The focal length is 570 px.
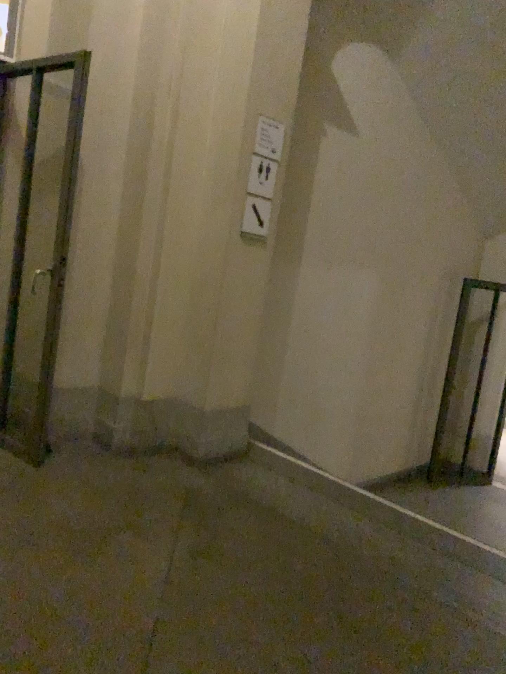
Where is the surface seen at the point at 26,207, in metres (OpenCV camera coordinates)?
(-1.31, -0.71, 3.29)

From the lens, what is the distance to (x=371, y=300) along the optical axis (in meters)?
4.93

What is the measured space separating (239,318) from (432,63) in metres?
2.81

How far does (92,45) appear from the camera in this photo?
3.15 meters

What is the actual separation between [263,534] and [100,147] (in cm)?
227

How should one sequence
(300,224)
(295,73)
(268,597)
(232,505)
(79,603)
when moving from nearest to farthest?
(79,603), (268,597), (232,505), (295,73), (300,224)

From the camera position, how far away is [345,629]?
197 centimetres

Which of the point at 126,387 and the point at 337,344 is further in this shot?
the point at 337,344

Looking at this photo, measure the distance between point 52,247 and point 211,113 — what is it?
3.85ft

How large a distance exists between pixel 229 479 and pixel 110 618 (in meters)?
1.36

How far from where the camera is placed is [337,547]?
256 centimetres

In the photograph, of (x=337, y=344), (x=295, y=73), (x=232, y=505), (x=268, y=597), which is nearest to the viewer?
(x=268, y=597)

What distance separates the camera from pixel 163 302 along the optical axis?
336 cm

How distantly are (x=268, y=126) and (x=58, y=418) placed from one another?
81.4 inches

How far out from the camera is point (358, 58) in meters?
4.25

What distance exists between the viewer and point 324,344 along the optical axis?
15.1ft

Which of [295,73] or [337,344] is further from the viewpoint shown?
[337,344]

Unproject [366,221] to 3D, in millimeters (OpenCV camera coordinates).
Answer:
(949, -901, 4703)

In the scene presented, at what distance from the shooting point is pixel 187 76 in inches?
125

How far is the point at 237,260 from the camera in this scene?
3.29 m

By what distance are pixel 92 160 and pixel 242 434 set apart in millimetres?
1859

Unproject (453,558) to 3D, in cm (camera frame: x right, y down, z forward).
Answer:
(94, 107, 265)

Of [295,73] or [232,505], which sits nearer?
[232,505]
